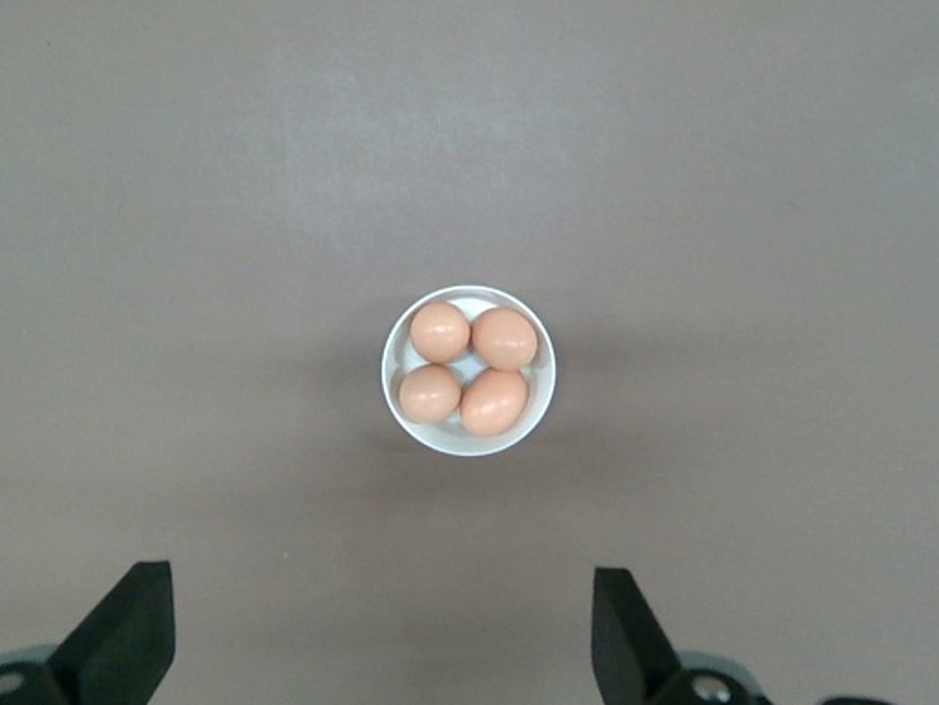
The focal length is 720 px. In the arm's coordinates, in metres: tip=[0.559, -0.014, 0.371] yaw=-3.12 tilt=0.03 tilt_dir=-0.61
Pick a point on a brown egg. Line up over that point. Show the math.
Brown egg: at (495, 397)
Going straight down, the gripper lands at: (426, 360)
Offset right in the picture ≈ 0.047 m
Offset up in the picture ≈ -0.025 m
Picture right, in the arm's axes = (cos(yaw), sin(yaw)) = (cos(-3.12), sin(-3.12)) = (-1.000, -0.022)
Picture up, in the arm's axes = (-sin(yaw), cos(yaw)) = (0.022, -1.000)
Move = offset right · picture right + offset up · picture up = 0.047 · (-1.000, -0.022) + (-0.025) · (0.022, -1.000) = (-0.048, 0.024) m
Target = tip + move = (0.559, -0.014) + (-0.048, 0.024) = (0.511, 0.010) m
Distance to move = √((-0.048)² + 0.024²) = 0.054 m
Lined up already (within 0.02 m)? 0.054 ≥ 0.02, so no
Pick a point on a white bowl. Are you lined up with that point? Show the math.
White bowl: at (445, 438)
Going straight down, the gripper lands at: (426, 360)
Offset right in the picture ≈ 0.013 m
Offset up in the picture ≈ -0.055 m
Picture right, in the arm's axes = (cos(yaw), sin(yaw)) = (cos(-3.12), sin(-3.12)) = (-1.000, -0.022)
Picture up, in the arm's axes = (-sin(yaw), cos(yaw)) = (0.022, -1.000)
Move = offset right · picture right + offset up · picture up = 0.013 · (-1.000, -0.022) + (-0.055) · (0.022, -1.000) = (-0.014, 0.055) m
Target = tip + move = (0.559, -0.014) + (-0.014, 0.055) = (0.545, 0.041) m
Distance to move = √((-0.014)² + 0.055²) = 0.057 m
Lined up (within 0.02 m)? 0.057 ≥ 0.02, so no
